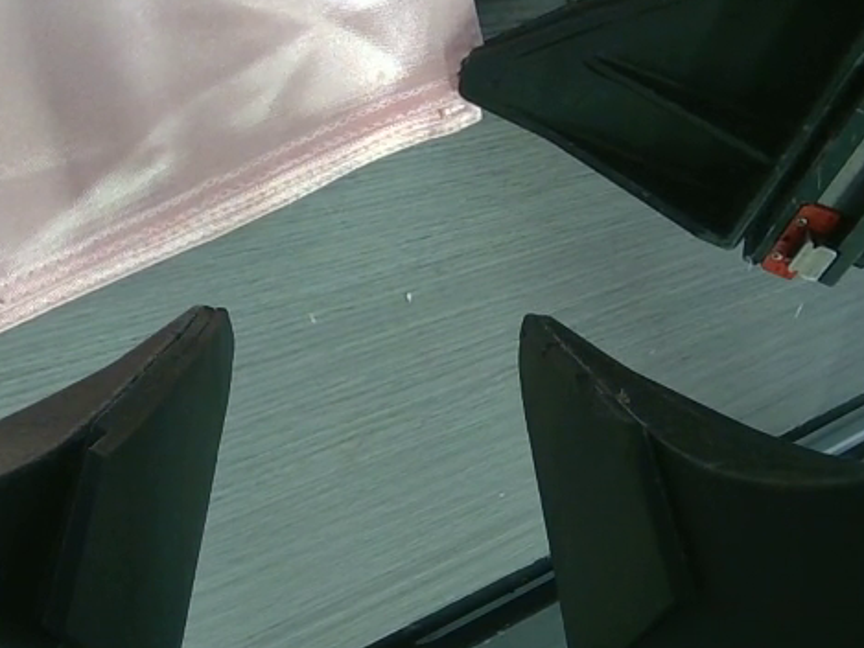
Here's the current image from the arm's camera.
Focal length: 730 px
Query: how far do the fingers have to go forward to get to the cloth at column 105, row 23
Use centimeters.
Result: 6 cm.
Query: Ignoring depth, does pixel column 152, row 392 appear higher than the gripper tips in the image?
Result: No.
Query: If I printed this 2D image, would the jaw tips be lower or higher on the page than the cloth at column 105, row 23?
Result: Lower.
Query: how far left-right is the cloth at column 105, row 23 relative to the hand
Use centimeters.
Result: 6 cm to the left.
